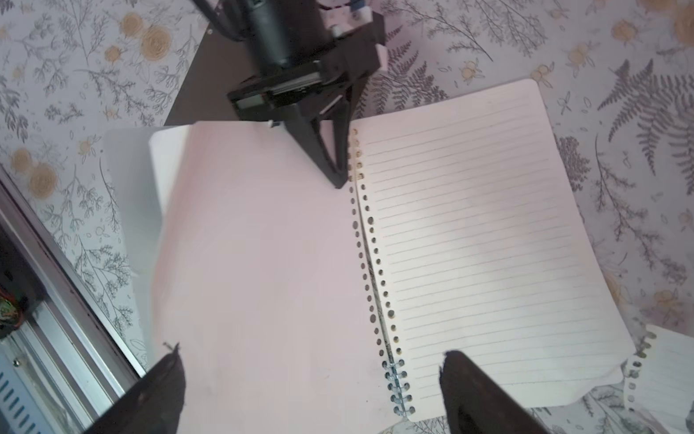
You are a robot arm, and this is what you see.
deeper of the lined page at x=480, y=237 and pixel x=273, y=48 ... The lined page at x=480, y=237.
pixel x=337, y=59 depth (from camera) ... 7.4 inches.
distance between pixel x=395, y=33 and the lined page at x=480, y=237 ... 8.1 inches.
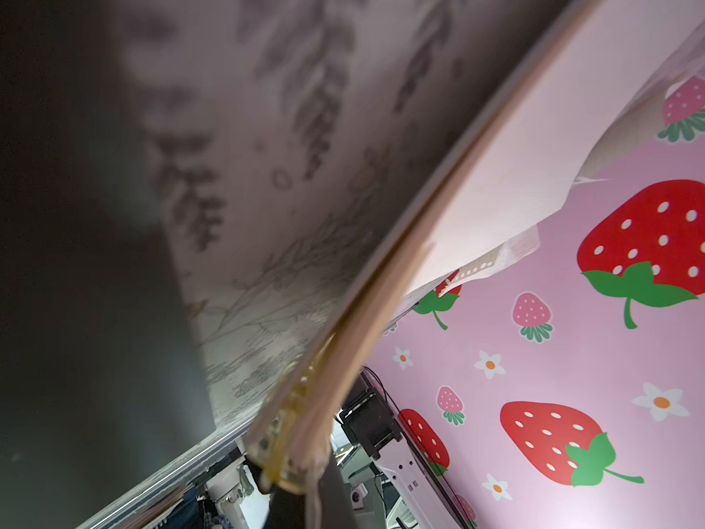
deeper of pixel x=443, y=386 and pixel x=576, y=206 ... Pixel x=443, y=386.
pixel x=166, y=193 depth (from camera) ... 1.2 inches.
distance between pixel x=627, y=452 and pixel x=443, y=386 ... 12.6 inches.
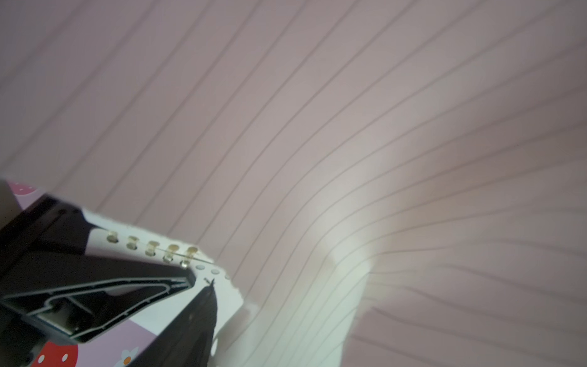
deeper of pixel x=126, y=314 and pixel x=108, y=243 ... Pixel x=126, y=314.
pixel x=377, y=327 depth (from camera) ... 3.4 inches.
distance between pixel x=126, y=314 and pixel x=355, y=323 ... 5.5 inches.
